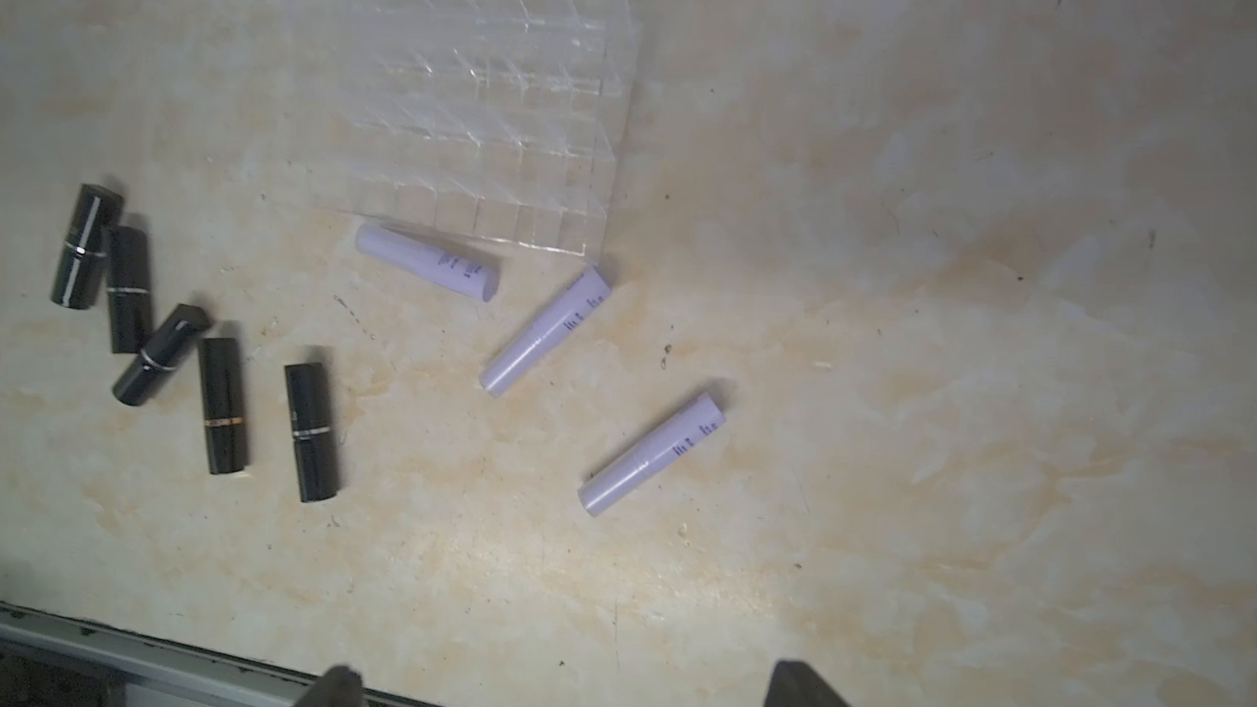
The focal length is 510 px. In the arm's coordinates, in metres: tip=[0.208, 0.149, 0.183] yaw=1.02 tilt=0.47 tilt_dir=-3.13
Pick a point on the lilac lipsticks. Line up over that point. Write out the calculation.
Lilac lipsticks: pixel (652, 453)
Spot straight below the gripper: (653, 467)
Gap right in the image ≈ -0.001 m
Gap up in the image ≈ 0.007 m
Image right, in the arm's axes = (cos(yaw), sin(yaw)) = (cos(1.02), sin(1.02)) = (0.523, 0.852)
Image up, in the arm's axes = (-sin(yaw), cos(yaw)) = (-0.852, 0.523)
Move = gap right × image right + gap up × image up = -0.001 × (0.523, 0.852) + 0.007 × (-0.852, 0.523) = (-0.006, 0.003) m
Goal = tip + move = (0.208, 0.149) + (-0.006, 0.003) = (0.202, 0.152) m
Distance to move = √((-0.006)² + 0.003²) = 0.007 m
Lined up before moving (within 0.02 m)? 0.007 < 0.02, so yes
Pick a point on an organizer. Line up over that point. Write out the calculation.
Organizer: pixel (489, 91)
Spot straight below the gripper: (653, 467)
Gap right in the image ≈ -0.088 m
Gap up in the image ≈ 0.178 m
Image right, in the arm's axes = (cos(yaw), sin(yaw)) = (cos(1.02), sin(1.02)) = (0.523, 0.852)
Image up, in the arm's axes = (-sin(yaw), cos(yaw)) = (-0.852, 0.523)
Move = gap right × image right + gap up × image up = -0.088 × (0.523, 0.852) + 0.178 × (-0.852, 0.523) = (-0.198, 0.018) m
Goal = tip + move = (0.208, 0.149) + (-0.198, 0.018) = (0.010, 0.167) m
Distance to move = √((-0.198)² + 0.018²) = 0.199 m
Lined up before moving (within 0.02 m)? 0.199 ≥ 0.02, so no
